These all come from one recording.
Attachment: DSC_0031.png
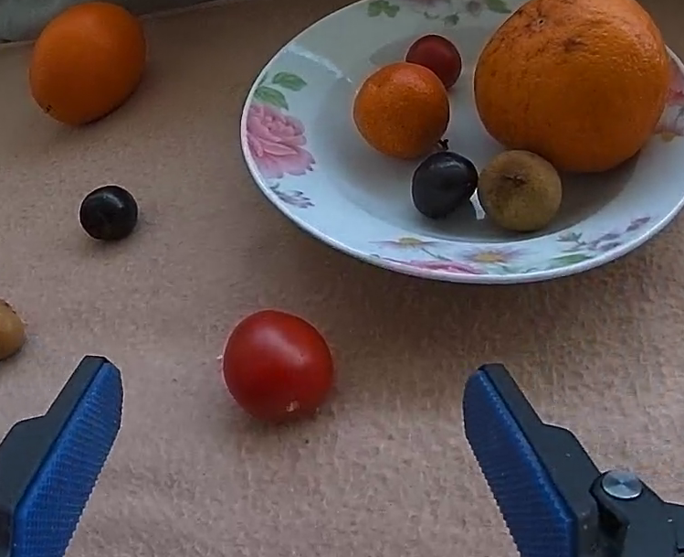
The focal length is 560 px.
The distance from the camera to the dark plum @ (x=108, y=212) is 21.7 cm.
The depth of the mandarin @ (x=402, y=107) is 19.5 cm.
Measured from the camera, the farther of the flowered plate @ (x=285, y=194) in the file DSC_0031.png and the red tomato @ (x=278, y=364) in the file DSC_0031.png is the flowered plate.
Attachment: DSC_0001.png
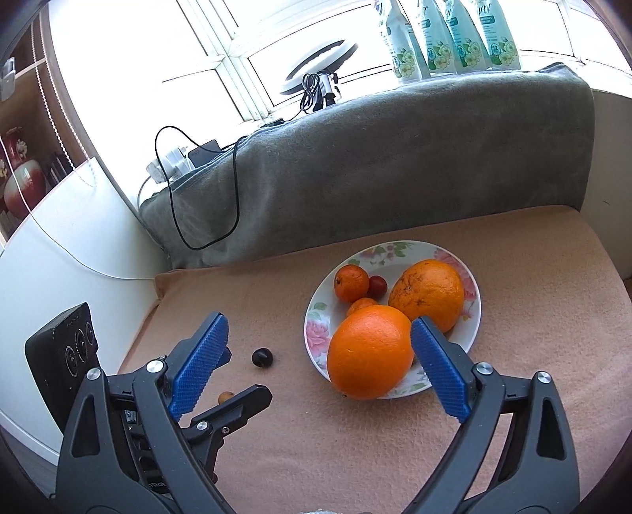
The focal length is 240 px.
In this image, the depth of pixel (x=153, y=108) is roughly 48.3 cm.
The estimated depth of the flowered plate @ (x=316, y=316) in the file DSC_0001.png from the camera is 25.9 cm.
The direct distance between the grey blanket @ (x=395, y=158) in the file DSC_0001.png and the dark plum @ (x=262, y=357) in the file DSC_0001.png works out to 26.9 cm.
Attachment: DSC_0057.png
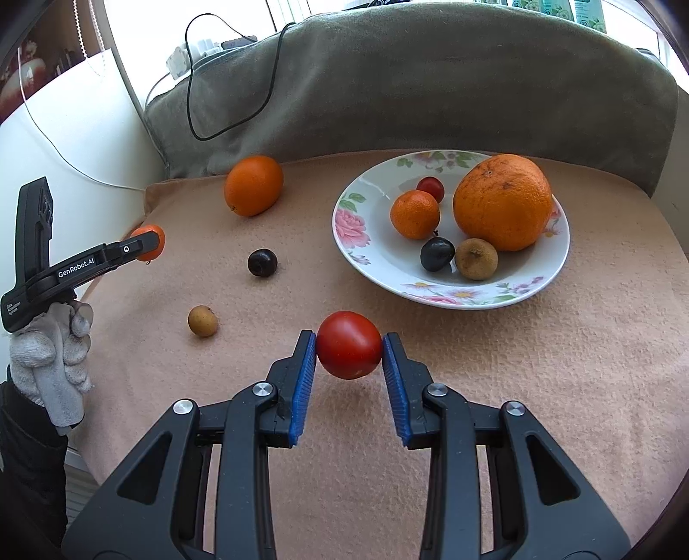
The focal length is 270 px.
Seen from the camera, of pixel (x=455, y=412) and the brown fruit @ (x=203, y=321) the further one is the brown fruit @ (x=203, y=321).
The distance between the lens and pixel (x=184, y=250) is 28.3 cm.
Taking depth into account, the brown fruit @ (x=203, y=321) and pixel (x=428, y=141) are 28.6 cm apart.
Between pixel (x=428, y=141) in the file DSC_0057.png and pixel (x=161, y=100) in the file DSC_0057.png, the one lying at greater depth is pixel (x=161, y=100) in the file DSC_0057.png.
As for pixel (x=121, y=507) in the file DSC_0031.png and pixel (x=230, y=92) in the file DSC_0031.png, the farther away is pixel (x=230, y=92) in the file DSC_0031.png.
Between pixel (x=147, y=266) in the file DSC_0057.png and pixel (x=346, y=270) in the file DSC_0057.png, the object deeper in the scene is pixel (x=147, y=266) in the file DSC_0057.png.
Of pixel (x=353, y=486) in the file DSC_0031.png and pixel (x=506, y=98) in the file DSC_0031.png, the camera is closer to pixel (x=353, y=486) in the file DSC_0031.png.
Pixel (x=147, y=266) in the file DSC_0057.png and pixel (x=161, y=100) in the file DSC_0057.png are 30.0 cm apart.
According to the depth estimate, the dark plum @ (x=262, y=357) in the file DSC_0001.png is 25.7 cm from the camera.
